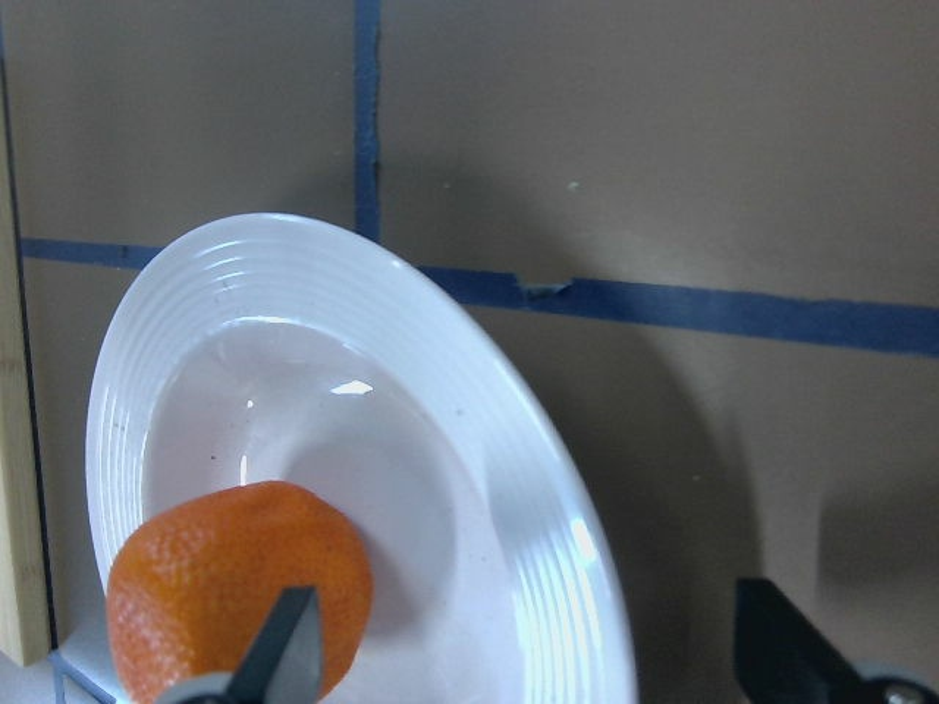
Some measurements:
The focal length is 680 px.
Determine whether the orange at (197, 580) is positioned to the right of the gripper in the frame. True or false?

false

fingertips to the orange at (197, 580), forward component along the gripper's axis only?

19 mm

